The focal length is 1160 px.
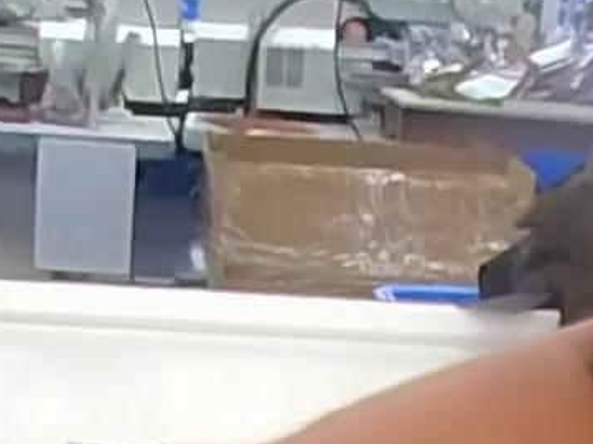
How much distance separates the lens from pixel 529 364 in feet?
1.311

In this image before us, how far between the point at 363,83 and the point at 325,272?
0.633 metres

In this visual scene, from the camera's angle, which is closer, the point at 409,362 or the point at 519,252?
the point at 409,362

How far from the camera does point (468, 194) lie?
219.4 centimetres

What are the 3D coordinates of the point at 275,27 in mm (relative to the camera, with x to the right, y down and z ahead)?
(-48, -460, 2755)

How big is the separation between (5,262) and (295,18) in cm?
89.3

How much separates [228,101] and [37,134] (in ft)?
1.660

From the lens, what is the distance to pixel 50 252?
2663 mm

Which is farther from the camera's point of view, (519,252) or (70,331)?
(519,252)

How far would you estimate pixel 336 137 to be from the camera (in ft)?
8.621

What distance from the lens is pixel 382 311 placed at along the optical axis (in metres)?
0.820

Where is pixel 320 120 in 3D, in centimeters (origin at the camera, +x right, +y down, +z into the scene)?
(5.6, -23.7, 273.2)

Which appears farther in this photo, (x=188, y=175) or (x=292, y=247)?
(x=188, y=175)

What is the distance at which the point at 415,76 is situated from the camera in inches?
105.11

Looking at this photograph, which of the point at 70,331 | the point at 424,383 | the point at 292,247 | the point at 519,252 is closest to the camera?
the point at 424,383

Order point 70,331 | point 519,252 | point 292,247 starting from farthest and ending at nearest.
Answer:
point 292,247, point 519,252, point 70,331

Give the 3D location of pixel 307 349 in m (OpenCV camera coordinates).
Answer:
(0.007, 0.088, 0.796)

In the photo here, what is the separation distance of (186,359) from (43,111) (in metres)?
2.016

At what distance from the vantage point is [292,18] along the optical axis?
278.8cm

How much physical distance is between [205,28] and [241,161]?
0.689m

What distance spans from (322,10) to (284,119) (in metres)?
0.314

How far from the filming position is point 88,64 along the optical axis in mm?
2766

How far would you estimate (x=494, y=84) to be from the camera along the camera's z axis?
2.471 metres
